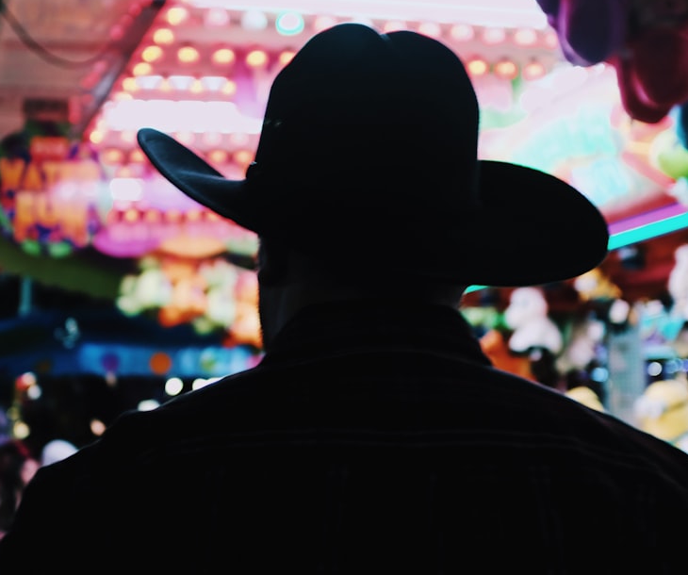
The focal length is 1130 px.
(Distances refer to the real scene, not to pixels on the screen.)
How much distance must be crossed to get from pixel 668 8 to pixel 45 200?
15.3ft

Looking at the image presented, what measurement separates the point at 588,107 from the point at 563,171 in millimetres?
478

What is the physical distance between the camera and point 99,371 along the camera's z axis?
12.4 metres

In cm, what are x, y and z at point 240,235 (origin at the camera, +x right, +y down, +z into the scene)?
(-97, -49, 1073)

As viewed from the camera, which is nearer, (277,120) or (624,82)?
(277,120)

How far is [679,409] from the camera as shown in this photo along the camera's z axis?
22.4 feet

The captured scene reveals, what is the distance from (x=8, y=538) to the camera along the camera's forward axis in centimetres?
110

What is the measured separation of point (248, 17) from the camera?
6806mm

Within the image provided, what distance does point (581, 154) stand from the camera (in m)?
6.08

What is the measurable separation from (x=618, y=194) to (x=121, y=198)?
18.0ft

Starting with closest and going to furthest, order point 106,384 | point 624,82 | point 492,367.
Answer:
point 492,367, point 624,82, point 106,384

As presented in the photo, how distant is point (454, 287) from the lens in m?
1.22

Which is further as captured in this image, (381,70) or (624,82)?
(624,82)

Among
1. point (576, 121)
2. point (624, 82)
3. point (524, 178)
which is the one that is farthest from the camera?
point (576, 121)

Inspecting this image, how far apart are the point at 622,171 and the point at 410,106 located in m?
4.89

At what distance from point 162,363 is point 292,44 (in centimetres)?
656

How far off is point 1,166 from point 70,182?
434mm

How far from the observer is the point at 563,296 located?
8.32 metres

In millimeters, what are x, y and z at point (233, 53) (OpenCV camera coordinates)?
(-716, -1517, 7362)

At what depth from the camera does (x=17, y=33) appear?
261 inches

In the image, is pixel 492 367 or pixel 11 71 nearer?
pixel 492 367

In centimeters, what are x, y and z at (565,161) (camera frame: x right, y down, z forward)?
(123, -70, 624)

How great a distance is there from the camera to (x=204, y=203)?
131cm
